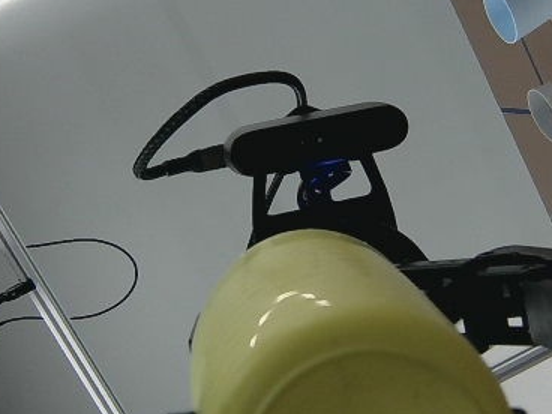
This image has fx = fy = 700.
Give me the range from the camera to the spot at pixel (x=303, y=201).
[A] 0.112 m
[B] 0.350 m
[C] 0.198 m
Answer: [B] 0.350 m
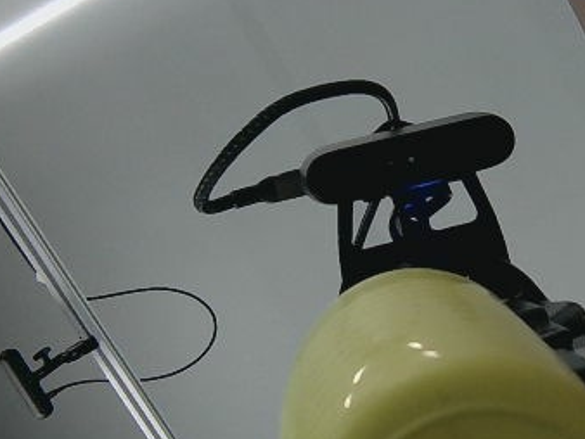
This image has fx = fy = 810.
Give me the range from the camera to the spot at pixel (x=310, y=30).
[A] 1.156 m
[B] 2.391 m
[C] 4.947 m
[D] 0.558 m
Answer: [B] 2.391 m
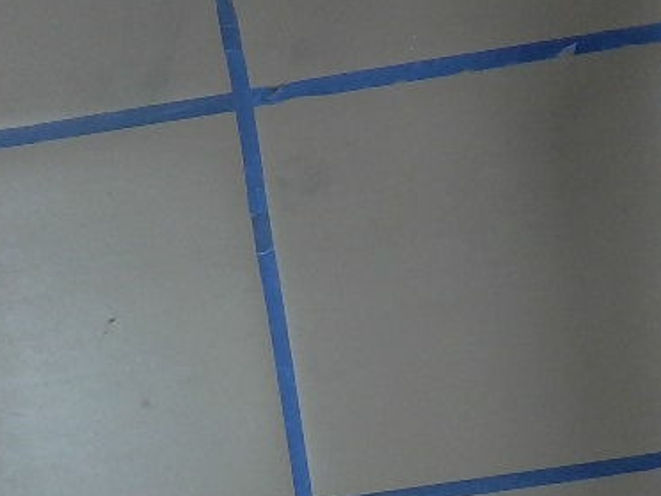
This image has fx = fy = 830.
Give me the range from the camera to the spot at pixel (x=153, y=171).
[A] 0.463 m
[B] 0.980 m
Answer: [A] 0.463 m
